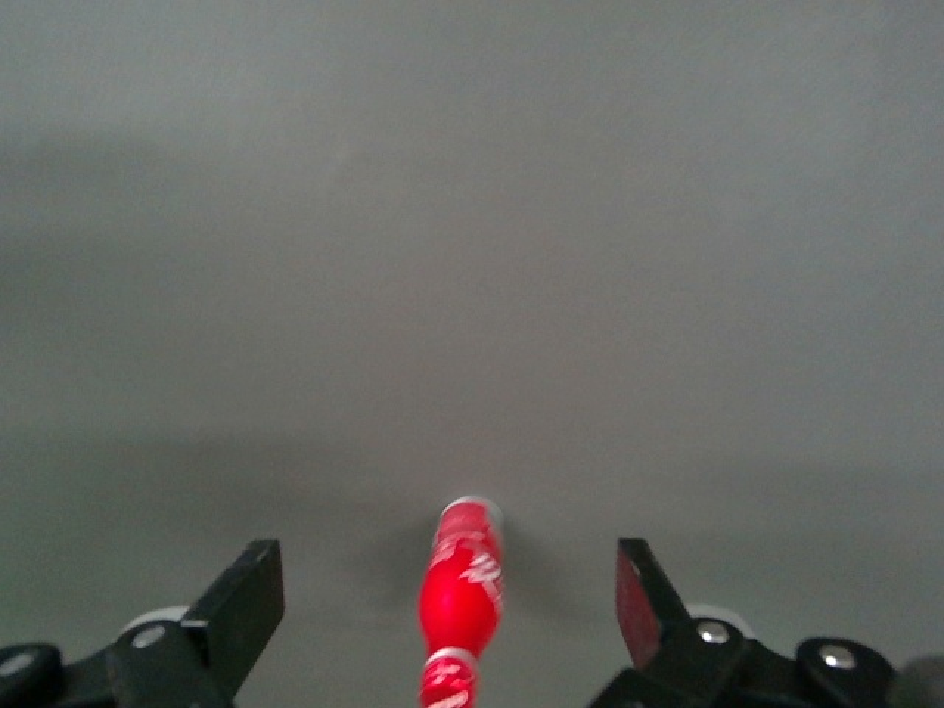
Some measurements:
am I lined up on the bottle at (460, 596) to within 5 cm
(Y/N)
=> N.
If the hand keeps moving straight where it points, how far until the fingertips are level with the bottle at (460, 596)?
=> Looking down the gripper's axis, the fingertips are behind the bottle at (460, 596) by 15.2 cm.
